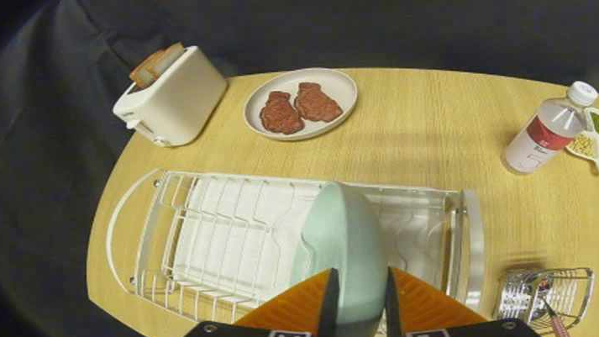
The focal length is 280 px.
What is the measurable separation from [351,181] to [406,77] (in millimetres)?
250

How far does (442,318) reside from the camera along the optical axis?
7.8 cm

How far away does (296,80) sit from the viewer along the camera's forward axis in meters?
0.489

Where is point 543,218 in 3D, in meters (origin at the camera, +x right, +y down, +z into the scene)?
(0.313, 0.073, 0.249)

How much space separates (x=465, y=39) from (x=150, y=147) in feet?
2.174

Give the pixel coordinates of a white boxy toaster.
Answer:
[171,98]

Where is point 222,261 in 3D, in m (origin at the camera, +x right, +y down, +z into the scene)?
(-0.113, 0.146, 0.356)

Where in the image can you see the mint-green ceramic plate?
[345,243]

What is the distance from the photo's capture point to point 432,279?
26.0 cm

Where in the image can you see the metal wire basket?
[548,293]

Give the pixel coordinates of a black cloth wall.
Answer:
(395, 7)

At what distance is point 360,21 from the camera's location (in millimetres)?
406

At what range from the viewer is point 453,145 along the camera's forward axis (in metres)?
0.345

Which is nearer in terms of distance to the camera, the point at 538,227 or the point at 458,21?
the point at 538,227

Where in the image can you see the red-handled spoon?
[557,328]

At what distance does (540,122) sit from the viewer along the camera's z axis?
201mm

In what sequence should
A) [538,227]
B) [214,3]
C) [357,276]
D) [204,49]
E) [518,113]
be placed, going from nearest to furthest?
[357,276], [538,227], [518,113], [214,3], [204,49]

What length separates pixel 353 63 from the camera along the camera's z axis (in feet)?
1.647

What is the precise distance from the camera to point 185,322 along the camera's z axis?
33.6 centimetres

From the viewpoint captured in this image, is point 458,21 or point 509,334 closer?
point 509,334

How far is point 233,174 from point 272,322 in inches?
14.02

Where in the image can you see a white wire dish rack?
(210, 243)

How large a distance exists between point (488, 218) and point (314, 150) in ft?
0.880
